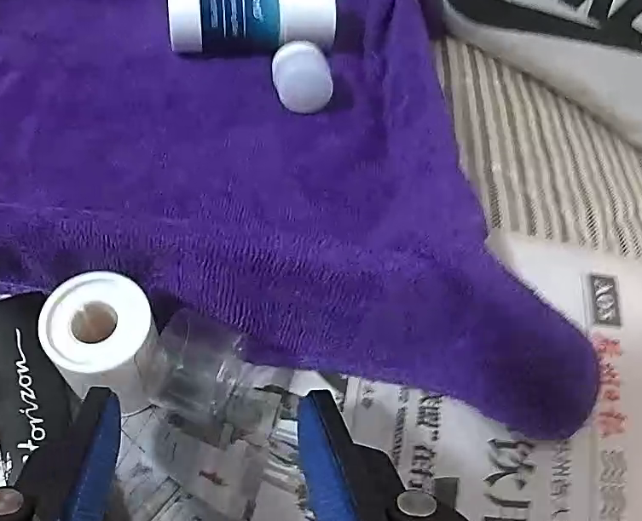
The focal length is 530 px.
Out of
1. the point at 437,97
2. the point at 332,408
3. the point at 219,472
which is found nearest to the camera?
the point at 332,408

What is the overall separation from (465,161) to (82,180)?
153 mm

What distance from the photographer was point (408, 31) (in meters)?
0.210

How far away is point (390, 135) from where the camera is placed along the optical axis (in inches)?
7.82

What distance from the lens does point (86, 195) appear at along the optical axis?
0.172m

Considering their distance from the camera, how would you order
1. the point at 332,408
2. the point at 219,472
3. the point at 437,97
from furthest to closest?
the point at 437,97 → the point at 219,472 → the point at 332,408

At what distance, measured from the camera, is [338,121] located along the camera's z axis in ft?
0.683

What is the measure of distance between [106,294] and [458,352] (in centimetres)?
9.3

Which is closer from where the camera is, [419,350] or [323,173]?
[419,350]

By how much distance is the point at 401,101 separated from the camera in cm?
19.4

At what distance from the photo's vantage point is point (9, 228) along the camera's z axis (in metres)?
0.121

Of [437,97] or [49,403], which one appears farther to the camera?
[437,97]

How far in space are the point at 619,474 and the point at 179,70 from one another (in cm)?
23.5

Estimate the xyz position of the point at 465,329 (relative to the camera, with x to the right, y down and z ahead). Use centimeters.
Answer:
(3.8, 1.7, 13.2)

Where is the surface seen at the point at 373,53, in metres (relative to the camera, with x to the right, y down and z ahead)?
(0.028, -0.098, 0.236)

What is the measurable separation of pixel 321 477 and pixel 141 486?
0.182 feet

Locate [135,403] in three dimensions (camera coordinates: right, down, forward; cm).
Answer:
(-4.8, 3.8, 12.8)

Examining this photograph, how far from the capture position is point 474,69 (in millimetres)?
260

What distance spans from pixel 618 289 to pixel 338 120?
128 millimetres

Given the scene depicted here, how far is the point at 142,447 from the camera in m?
0.129

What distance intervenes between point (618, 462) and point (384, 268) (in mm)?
100

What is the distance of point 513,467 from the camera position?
0.136 metres

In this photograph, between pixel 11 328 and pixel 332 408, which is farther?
pixel 11 328
